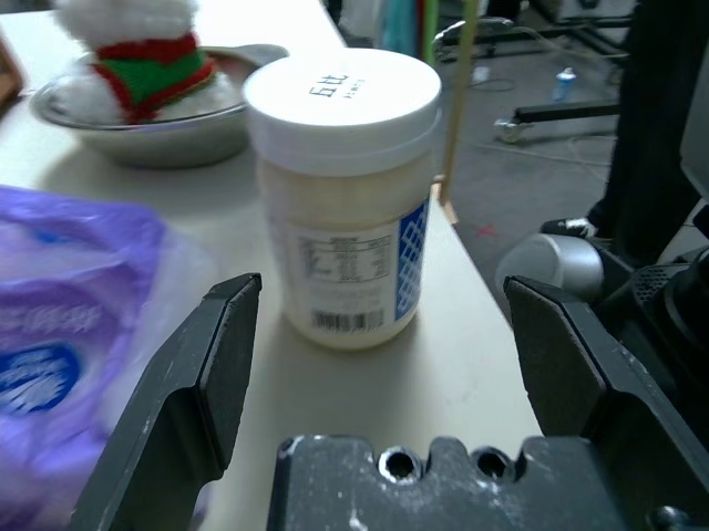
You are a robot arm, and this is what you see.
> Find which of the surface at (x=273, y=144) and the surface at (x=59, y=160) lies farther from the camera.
It's the surface at (x=59, y=160).
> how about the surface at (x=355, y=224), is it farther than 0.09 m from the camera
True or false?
True
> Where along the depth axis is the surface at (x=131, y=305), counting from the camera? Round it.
Estimated at 0.16 m.
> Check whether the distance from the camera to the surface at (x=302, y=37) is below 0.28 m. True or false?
False
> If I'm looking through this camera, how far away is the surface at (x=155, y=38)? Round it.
Maybe 0.25 m.
